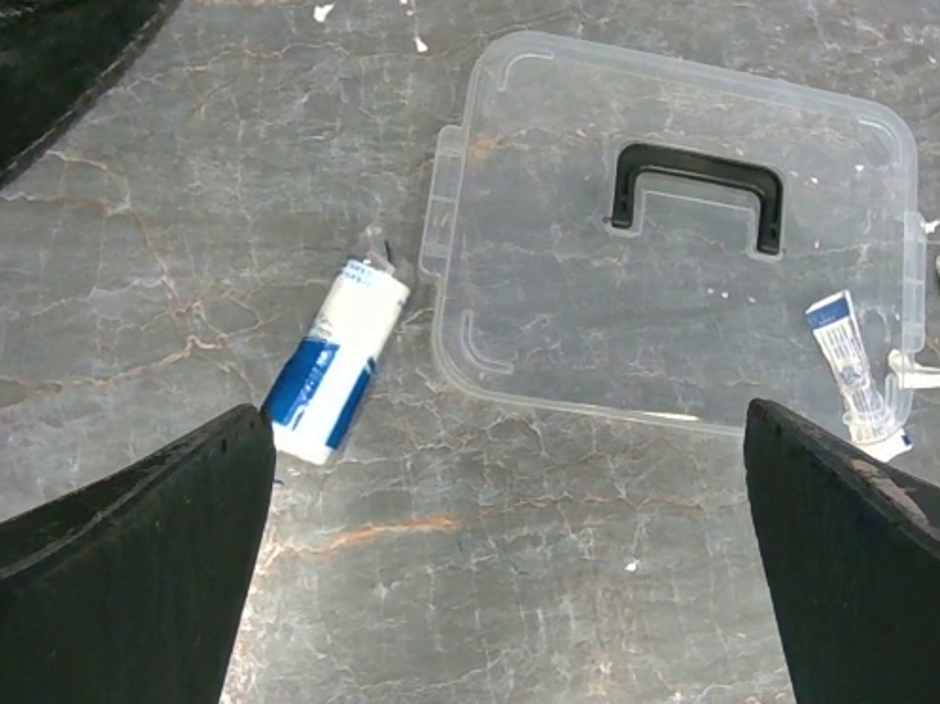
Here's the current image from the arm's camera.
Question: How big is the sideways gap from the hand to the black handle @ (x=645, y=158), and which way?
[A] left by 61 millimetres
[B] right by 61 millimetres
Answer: [B] right by 61 millimetres

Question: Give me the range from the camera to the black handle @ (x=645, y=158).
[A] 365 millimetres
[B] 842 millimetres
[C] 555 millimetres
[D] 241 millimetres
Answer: [A] 365 millimetres

